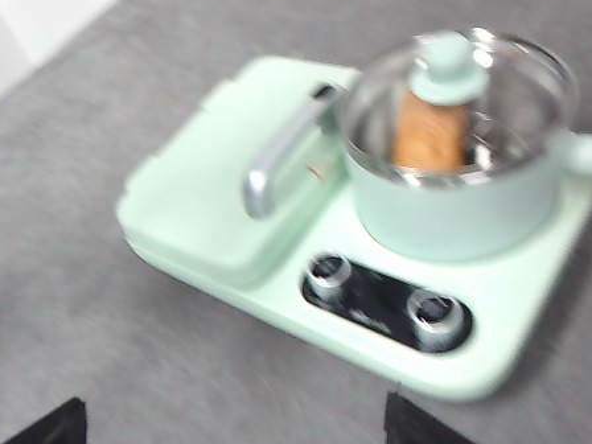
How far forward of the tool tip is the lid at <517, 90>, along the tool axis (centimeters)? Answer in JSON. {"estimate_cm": 34.8}
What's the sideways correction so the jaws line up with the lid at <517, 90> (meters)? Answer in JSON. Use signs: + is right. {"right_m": 0.206}
